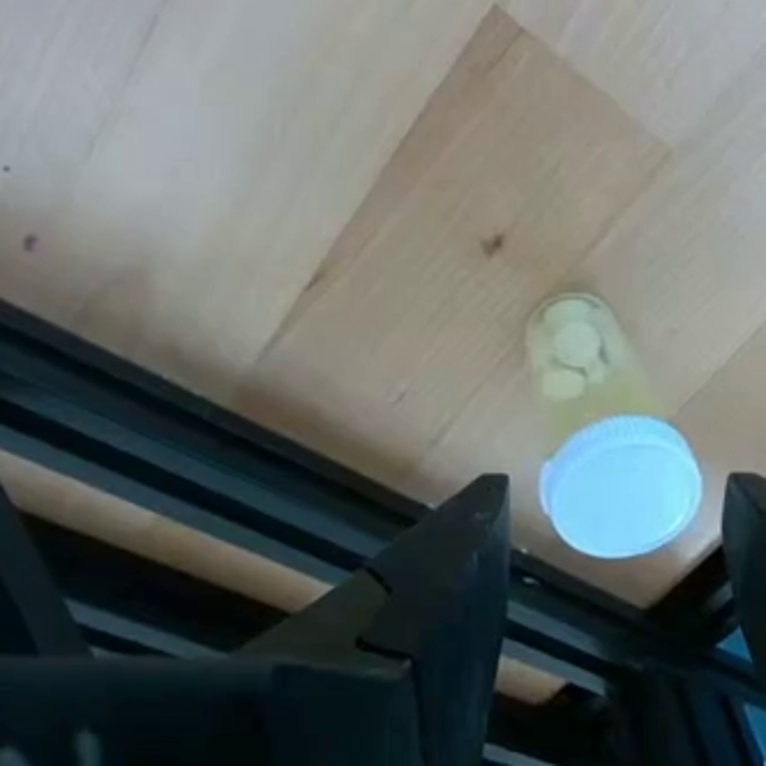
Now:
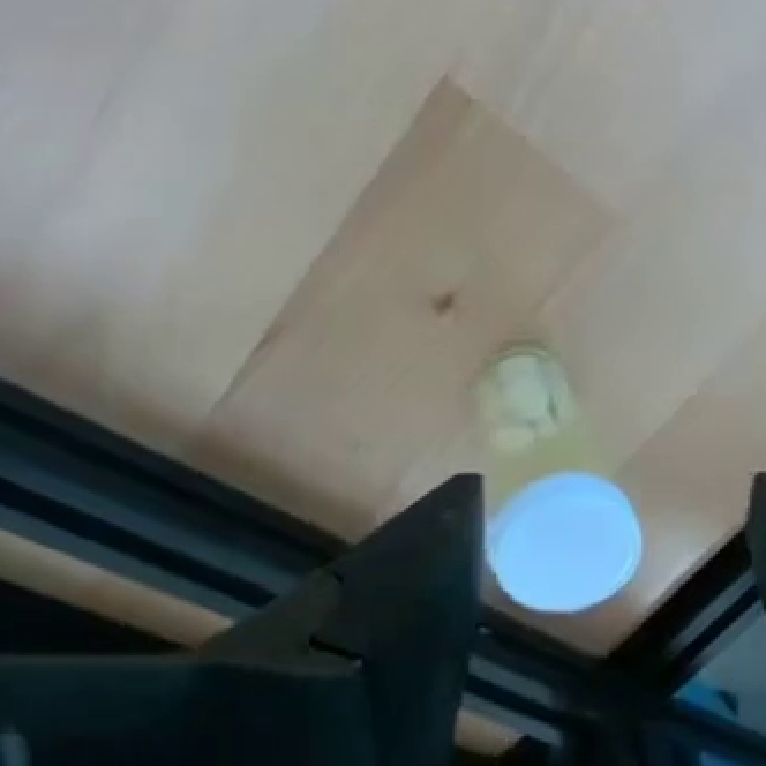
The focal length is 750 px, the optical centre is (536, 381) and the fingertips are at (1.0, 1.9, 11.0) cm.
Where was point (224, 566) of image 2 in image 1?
[273, 512]
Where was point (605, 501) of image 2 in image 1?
[658, 448]
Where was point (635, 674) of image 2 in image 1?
[679, 625]
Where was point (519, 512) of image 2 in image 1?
[572, 457]
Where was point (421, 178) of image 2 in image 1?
[469, 115]
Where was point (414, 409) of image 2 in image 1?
[461, 355]
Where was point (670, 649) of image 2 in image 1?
[712, 602]
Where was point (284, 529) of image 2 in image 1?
[330, 475]
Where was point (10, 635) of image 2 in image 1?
[71, 579]
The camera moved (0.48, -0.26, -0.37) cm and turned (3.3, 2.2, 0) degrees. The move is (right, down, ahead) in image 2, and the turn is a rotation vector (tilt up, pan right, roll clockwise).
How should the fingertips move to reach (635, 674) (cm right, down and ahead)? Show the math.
In image 1: (679, 625)
Lens distortion: small
With the camera's turn undone = (679, 625) rotated by (-3.3, -2.2, 0) degrees = (652, 672)
Parallax in x = 652 - 635 = 17 px
Pixels from centre = 652 - 536 = 116 px
Depth = (focal length × move right - pixels from centre × move ahead) / parallax = (750 × 0.48 - 116 × (-0.37)) / 17 = (360 - (-42.92)) / 17 = 402.92 / 17 = 23.7 cm
Right of the camera = (x - centre x) × depth / focal length = (635 - 536) × 23.7 / 750 = 3.1 cm
Down from the camera = (y - centre y) × depth / focal length = (674 - 381) × 23.7 / 750 = 9.3 cm
Offset = (right, down, depth) - fingertips = (3.1, 9.3, 23.7) - (1.0, 1.9, 11.0) = (2.1, 7.4, 12.7) cm
If I closed now, would that point be between the fingertips? no
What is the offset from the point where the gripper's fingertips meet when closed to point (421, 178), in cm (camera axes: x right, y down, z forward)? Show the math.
In image 1: (469, 115)
Lens distortion: small
With the camera's turn undone = (469, 115) rotated by (-3.3, -2.2, 0) degrees = (441, 162)
Parallax in x = 441 - 421 = 20 px
Pixels from centre = 441 - 536 = -95 px
Depth = (focal length × move right - pixels from centre × move ahead) / parallax = (750 × 0.48 - (-95) × (-0.37)) / 20 = (360 - 35.15) / 20 = 324.85 / 20 = 16.2 cm
Right of the camera = (x - centre x) × depth / focal length = (421 - 536) × 16.2 / 750 = -2.5 cm
Down from the camera = (y - centre y) × depth / focal length = (178 - 381) × 16.2 / 750 = -4.4 cm
Offset = (right, down, depth) - fingertips = (-2.5, -4.4, 16.2) - (1.0, 1.9, 11.0) = (-3.5, -6.3, 5.2) cm
If I closed now, would that point be between the fingertips? no
